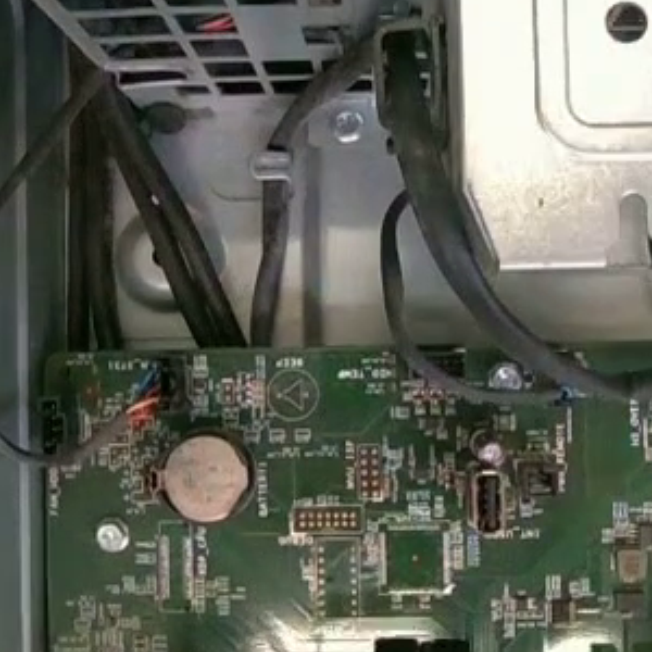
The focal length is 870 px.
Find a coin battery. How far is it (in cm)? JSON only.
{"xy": [207, 470], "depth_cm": 20.0}
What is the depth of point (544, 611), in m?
0.204
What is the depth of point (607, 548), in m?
0.205
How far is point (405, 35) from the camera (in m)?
0.146
